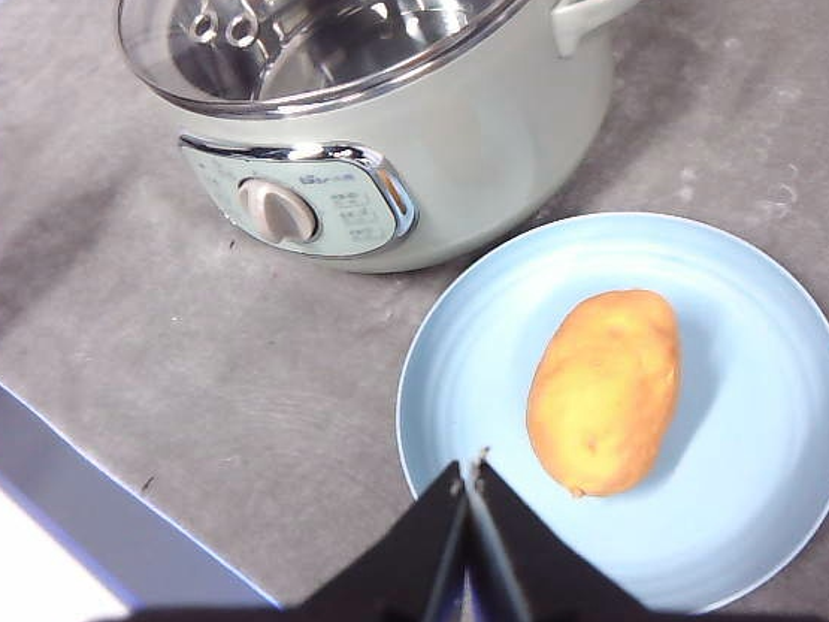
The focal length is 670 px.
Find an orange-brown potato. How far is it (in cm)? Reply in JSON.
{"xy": [605, 389], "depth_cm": 26.9}
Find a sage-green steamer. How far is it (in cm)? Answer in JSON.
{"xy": [472, 157], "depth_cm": 31.4}
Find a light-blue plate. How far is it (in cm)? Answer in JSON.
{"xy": [771, 485], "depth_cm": 28.9}
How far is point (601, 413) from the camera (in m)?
0.267
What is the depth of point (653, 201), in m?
0.380
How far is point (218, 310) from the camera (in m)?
0.421
